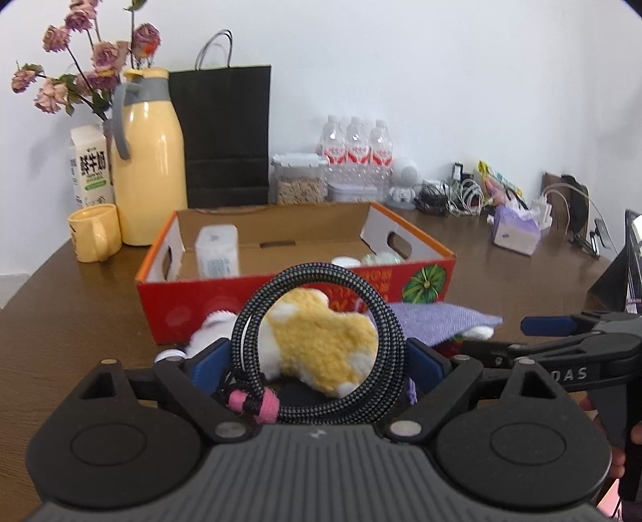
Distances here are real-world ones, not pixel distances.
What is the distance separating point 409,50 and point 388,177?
383 millimetres

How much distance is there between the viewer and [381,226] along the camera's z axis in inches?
18.57

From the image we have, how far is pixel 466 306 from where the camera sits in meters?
0.356

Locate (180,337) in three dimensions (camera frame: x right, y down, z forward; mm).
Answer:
(-134, 66, 262)

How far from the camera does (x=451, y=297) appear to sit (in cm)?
37.4

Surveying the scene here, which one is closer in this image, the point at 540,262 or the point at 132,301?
the point at 132,301

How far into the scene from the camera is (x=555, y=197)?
79.6 cm

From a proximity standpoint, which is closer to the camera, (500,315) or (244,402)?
(244,402)

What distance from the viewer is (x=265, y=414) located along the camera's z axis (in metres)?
0.126

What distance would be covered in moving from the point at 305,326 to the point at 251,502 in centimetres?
15.4

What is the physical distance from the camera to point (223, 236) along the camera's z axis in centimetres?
29.9

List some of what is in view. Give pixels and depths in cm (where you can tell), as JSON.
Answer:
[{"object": "red cardboard box", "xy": [193, 309], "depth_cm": 25.0}, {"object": "yellow-and-white plush toy", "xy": [321, 341], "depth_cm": 18.2}, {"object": "black-and-grey braided cable coil", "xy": [387, 321]}, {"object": "white container", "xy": [217, 251], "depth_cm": 27.9}]

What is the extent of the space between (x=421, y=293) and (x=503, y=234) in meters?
0.378

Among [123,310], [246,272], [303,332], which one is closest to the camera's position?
[303,332]

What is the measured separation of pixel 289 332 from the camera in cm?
19.2

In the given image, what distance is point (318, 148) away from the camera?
707 millimetres

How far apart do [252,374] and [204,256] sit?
0.171m

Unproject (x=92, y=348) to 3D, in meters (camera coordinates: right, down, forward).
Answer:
(-0.237, 0.083, 0.239)
